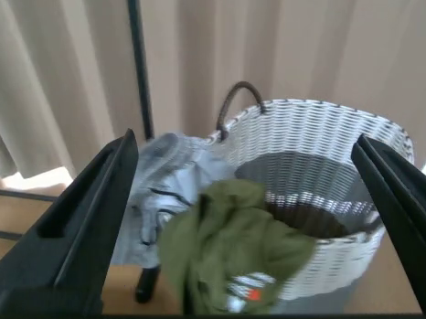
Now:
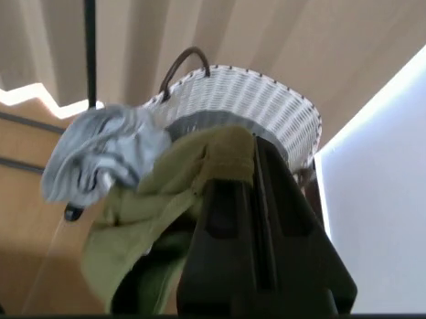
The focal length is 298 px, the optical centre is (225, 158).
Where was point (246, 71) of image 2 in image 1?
[304, 102]
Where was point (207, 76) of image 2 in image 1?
[263, 113]
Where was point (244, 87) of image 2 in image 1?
[305, 120]
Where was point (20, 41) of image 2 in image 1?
[89, 128]
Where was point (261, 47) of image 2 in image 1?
[314, 82]
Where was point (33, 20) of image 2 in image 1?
[98, 107]
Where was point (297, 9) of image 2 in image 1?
[343, 33]
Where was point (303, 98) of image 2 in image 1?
[375, 116]
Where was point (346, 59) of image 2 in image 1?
[412, 73]
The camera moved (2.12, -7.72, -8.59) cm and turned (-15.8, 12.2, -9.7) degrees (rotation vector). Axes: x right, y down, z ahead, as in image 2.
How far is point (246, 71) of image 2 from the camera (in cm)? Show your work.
Match in image 1: (304, 102)
Lens distortion: small
Corrected for the turn = (304, 102) rotated by (15.8, -12.2, 9.7) degrees = (259, 24)
Disparity in y = 24 − 71 = -47 px
Pixels from centre = 24 − 158 = -134 px
Depth = (focal length × move down − pixels from centre × move ahead) / disparity = (298 × (-7.72) − (-134) × (-8.59)) / (-47) = (-2300.56 − 1151.06) / (-47) = -3451.62 / (-47) = 73.4 cm
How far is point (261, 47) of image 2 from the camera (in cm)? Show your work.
Match in image 1: (314, 82)
Lens distortion: small
Corrected for the turn = (314, 82) rotated by (15.8, -12.2, 9.7) degrees = (273, 4)
Disparity in y = 4 − 47 = -43 px
Pixels from centre = 4 − 158 = -154 px
Depth = (focal length × move down − pixels from centre × move ahead) / disparity = (298 × (-7.72) − (-154) × (-8.59)) / (-43) = (-2300.56 − 1322.86) / (-43) = -3623.42 / (-43) = 84.3 cm
